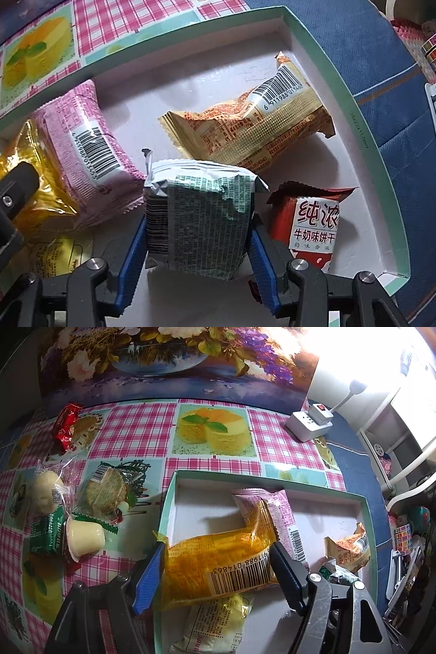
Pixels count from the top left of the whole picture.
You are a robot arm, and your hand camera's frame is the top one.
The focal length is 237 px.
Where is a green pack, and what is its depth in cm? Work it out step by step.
Position in the image: (198, 224)
Endpoints: (146, 207), (248, 227)
Size in pixels = sqrt((248 - 146)**2 + (227 - 207)**2) = 104 px
Physical size ~ 4.9 cm
Depth = focal length * physical size / size in pixels = 237 * 4.9 / 104 = 11.2 cm
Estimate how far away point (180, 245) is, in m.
0.110
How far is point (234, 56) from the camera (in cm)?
17.9
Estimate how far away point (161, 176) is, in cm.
10.7
